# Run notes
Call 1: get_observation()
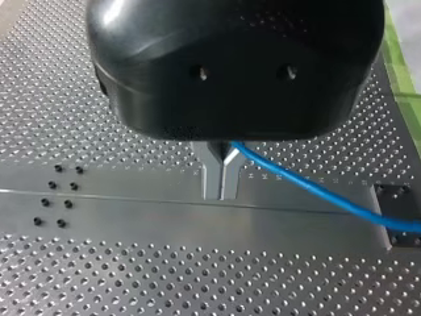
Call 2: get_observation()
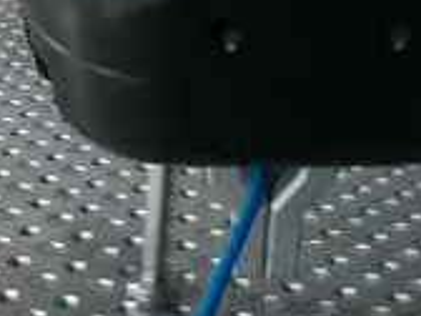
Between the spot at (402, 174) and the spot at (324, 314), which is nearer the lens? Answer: The spot at (324, 314).
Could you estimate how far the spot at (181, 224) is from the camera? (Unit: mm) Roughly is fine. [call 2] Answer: 307 millimetres.
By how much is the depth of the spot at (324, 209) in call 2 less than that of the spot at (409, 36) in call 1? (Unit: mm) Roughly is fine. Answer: 528 millimetres.
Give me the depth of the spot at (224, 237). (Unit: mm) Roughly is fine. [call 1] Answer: 505 millimetres.
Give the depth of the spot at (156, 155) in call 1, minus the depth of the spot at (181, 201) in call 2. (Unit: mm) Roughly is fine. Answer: 270 millimetres.
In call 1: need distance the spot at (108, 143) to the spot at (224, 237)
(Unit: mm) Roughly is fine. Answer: 234 millimetres.
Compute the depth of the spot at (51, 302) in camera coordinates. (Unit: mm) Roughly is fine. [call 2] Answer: 255 millimetres.
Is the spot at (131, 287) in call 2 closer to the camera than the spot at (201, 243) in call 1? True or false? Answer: True.
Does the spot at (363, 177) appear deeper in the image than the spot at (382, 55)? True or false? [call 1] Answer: False.
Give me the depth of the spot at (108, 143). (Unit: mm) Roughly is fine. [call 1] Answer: 604 millimetres.
